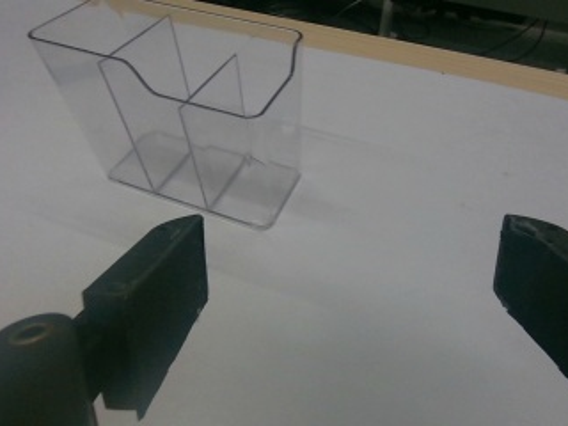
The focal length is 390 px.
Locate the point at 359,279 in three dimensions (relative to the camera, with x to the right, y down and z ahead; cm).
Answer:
(4.4, 3.9, 22.2)

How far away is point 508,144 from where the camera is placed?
11.52 inches

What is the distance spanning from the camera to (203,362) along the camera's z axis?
0.195 m

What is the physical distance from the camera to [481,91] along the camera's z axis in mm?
338

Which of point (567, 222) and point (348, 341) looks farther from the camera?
point (567, 222)

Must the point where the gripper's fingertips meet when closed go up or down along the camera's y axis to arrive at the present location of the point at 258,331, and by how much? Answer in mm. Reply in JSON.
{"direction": "down", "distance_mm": 56}

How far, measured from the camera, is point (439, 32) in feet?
5.599

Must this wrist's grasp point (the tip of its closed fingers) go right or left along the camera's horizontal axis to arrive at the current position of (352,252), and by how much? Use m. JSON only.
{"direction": "right", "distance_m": 0.024}

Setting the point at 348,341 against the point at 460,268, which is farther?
the point at 460,268

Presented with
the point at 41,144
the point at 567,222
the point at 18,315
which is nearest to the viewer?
the point at 18,315

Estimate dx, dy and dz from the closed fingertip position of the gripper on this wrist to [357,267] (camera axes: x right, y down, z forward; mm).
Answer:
(26, 26, 116)

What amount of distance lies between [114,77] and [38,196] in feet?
0.421

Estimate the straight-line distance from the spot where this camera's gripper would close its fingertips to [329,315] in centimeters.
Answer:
10.9

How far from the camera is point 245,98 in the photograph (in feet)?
0.793

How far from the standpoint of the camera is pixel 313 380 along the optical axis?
187mm

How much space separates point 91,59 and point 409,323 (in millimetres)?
208

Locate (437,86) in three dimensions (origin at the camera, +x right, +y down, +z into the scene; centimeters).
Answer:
(14.2, -11.7, 34.5)

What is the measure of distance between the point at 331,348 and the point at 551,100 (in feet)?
1.008

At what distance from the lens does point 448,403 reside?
0.177 m

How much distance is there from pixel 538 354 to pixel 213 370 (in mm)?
167

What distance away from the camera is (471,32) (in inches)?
66.99

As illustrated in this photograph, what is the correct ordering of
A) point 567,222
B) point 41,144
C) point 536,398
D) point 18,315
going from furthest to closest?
point 41,144
point 567,222
point 18,315
point 536,398

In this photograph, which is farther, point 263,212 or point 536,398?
point 263,212

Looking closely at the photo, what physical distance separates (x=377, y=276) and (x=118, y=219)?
167mm

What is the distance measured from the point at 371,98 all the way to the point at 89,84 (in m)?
0.224

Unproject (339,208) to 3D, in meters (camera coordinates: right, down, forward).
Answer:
(0.038, -0.003, 0.256)

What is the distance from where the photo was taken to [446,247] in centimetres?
23.4
